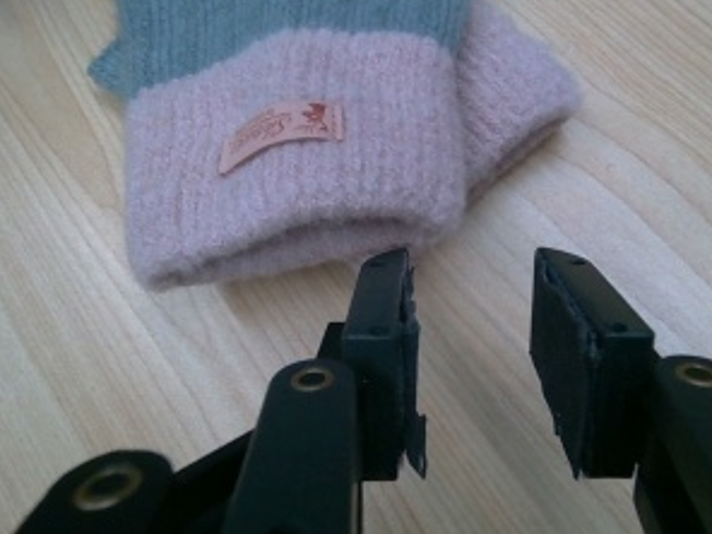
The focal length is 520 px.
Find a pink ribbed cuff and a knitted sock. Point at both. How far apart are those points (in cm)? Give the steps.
Pink ribbed cuff: pixel (321, 200), depth ~ 11.1 cm
Knitted sock: pixel (345, 61), depth ~ 12.8 cm
Gap across the image ~ 3.6 cm
Depth gap = 12.8 - 11.1 = 1.7 cm
Straight-line distance = sqrt(gap across the image**2 + depth gap**2) = sqrt(3.6**2 + 1.7**2) = 4.0 cm
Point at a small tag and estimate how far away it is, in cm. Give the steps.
Pixel: (294, 119)
Opposite edges: (225, 146), (340, 112)
Size in pixels = sqrt((340 - 225)**2 + (146 - 112)**2) = 120 px
Real size ~ 2.8 cm
Distance = focal length * real size / size in pixels = 520 * 2.8 / 120 = 12.1 cm
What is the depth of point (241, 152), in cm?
11.9
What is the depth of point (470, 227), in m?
0.147
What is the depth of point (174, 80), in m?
0.134
